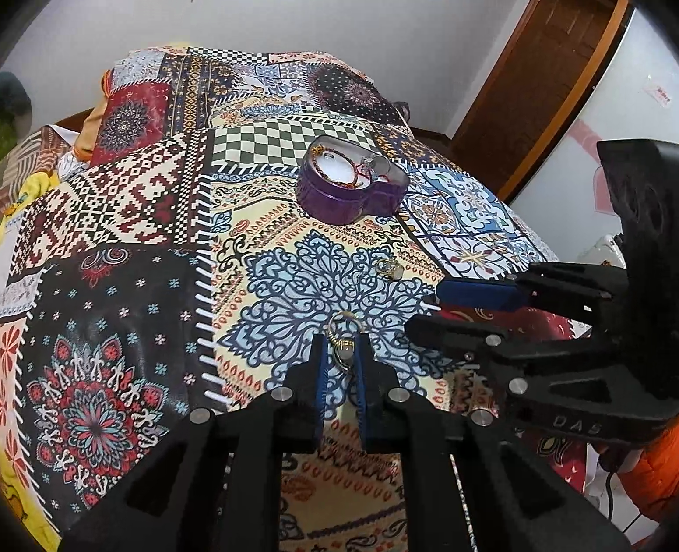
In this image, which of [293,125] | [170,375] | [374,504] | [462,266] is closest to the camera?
[374,504]

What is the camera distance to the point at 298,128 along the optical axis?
0.28 m

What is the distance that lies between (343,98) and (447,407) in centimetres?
69.9

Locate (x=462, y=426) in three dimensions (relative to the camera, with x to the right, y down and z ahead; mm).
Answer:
(36, 44, 65)

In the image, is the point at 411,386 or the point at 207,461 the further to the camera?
the point at 411,386

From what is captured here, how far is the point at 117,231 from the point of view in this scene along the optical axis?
0.15 metres

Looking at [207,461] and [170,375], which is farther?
[170,375]

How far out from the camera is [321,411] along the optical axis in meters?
0.08

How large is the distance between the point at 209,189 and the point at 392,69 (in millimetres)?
1706

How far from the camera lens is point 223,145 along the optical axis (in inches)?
8.91

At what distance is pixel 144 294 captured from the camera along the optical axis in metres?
0.13

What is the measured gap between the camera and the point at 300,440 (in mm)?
66

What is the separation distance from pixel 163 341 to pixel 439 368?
0.494 ft

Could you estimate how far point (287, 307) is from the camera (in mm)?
144

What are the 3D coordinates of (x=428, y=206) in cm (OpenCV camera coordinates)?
(9.7, -7.6, 27.4)

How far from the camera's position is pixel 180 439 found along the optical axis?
0.05m

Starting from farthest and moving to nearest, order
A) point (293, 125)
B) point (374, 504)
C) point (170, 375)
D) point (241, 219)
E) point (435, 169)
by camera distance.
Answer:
1. point (435, 169)
2. point (293, 125)
3. point (241, 219)
4. point (170, 375)
5. point (374, 504)

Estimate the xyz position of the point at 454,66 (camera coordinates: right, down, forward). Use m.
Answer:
(0.812, -1.492, 1.352)

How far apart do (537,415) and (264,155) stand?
0.29 meters

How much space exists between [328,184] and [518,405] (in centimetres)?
17.5

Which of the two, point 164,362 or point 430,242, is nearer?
point 164,362

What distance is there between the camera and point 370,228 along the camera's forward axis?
217mm

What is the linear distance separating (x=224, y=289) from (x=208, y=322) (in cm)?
2.5
